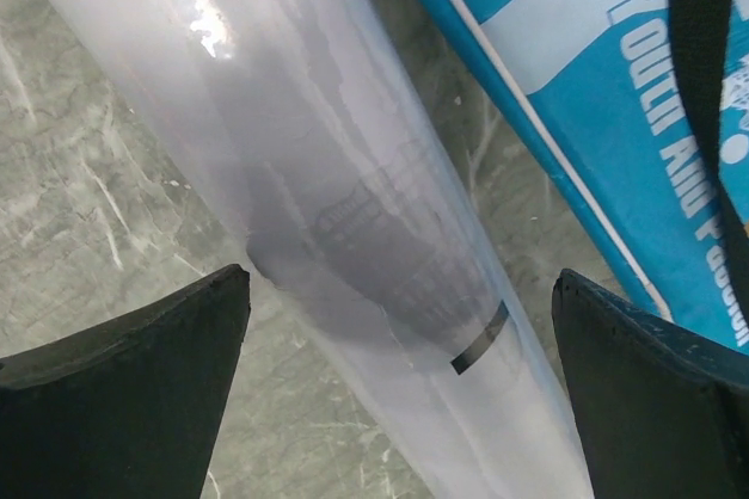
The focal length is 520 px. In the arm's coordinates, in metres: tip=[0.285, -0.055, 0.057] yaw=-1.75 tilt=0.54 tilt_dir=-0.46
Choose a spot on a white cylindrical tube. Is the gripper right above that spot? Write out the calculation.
White cylindrical tube: at (220, 16)
Where the gripper would land: (400, 276)
Offset right in the picture: about -0.039 m
Offset up in the picture: about 0.070 m
Picture right, in the arm's axes = (cos(yaw), sin(yaw)) = (cos(-1.75), sin(-1.75)) = (-0.178, -0.984)
Picture up, in the arm's axes = (-sin(yaw), cos(yaw)) = (0.984, -0.178)
Move = offset right * picture right + offset up * picture up = -0.039 * (-0.178, -0.984) + 0.070 * (0.984, -0.178) = (0.076, 0.026) m
Goal = tip + move = (0.285, -0.055) + (0.076, 0.026) = (0.361, -0.029) m
Length of the move = sqrt(0.076^2 + 0.026^2) = 0.080 m
Lined up (within 0.02 m)? 0.080 >= 0.02, so no
